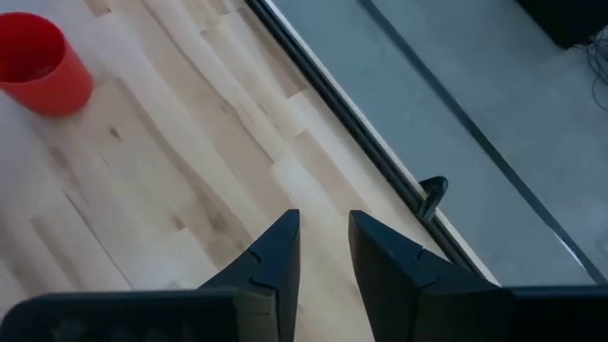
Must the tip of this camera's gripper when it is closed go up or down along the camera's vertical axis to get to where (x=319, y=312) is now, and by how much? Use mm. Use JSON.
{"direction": "down", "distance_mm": 168}

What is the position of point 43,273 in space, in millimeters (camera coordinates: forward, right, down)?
(343, -290, 115)

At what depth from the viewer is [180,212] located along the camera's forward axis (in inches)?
15.64

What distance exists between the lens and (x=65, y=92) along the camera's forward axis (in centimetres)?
35.0

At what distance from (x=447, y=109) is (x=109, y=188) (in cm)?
165.3

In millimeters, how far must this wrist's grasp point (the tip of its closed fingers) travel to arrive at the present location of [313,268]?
331

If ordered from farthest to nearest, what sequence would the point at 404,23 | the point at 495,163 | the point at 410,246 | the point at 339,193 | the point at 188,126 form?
the point at 404,23
the point at 495,163
the point at 339,193
the point at 188,126
the point at 410,246

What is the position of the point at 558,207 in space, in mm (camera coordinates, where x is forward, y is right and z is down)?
(1639, 1364, 200)

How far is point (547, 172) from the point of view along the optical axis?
1.687 meters

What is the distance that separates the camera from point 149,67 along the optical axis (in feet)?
1.443

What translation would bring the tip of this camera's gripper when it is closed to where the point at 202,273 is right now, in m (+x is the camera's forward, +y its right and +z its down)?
(0.275, -0.135, 0.109)

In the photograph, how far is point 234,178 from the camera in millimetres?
426

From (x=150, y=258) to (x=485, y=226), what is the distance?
156.0 cm

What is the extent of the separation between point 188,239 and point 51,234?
0.495 feet

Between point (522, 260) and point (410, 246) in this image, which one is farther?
point (522, 260)

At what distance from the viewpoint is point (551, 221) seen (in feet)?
5.249

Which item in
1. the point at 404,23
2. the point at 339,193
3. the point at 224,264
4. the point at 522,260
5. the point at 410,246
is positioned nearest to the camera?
the point at 410,246

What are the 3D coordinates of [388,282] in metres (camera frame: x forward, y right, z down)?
(0.076, 0.021, 0.028)

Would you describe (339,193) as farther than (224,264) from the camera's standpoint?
Yes

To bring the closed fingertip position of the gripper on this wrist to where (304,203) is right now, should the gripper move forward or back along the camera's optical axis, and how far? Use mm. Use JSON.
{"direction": "forward", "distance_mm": 332}

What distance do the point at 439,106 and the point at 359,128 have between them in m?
1.341

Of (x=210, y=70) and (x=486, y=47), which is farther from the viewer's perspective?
(x=486, y=47)

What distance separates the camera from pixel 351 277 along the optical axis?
429 millimetres

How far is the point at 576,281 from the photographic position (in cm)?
153.6

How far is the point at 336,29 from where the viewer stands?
5.295 ft

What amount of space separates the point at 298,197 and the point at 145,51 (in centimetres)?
30.4

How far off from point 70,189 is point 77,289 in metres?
0.117
